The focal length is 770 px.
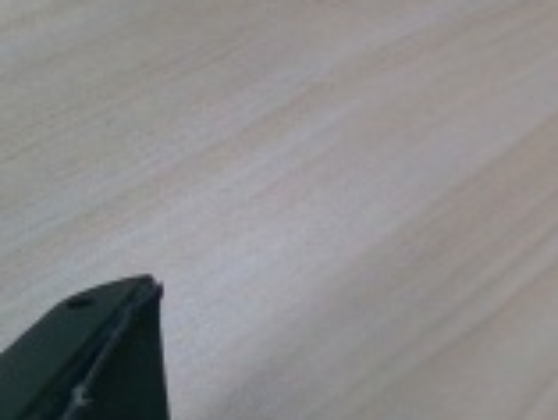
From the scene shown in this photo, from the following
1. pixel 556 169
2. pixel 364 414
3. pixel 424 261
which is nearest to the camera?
pixel 364 414

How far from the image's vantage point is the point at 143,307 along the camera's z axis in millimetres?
94

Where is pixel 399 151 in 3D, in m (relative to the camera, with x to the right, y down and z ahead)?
(0.028, -0.013, 0.178)

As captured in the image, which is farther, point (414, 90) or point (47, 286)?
point (414, 90)

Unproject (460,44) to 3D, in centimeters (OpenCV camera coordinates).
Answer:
(4.7, -4.3, 20.0)

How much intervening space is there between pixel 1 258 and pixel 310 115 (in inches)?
2.83

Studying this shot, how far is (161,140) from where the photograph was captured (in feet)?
0.545

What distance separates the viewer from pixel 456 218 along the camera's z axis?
0.562ft

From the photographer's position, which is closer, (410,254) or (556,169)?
(410,254)

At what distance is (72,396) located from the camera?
0.077 m

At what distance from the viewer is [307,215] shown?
164 millimetres

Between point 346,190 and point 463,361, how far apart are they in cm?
4.5

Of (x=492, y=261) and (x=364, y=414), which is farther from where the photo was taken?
(x=492, y=261)

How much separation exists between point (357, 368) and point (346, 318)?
0.011m

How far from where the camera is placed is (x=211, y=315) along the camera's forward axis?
14.8 cm

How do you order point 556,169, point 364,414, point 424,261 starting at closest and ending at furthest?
point 364,414 < point 424,261 < point 556,169

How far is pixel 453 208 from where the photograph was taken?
6.79 inches

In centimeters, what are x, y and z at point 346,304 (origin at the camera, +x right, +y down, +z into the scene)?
(1.4, 1.9, 15.5)

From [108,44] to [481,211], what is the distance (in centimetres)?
9.0

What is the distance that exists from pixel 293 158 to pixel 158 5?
0.159 feet

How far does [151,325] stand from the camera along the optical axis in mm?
96

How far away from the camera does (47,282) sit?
0.477 ft
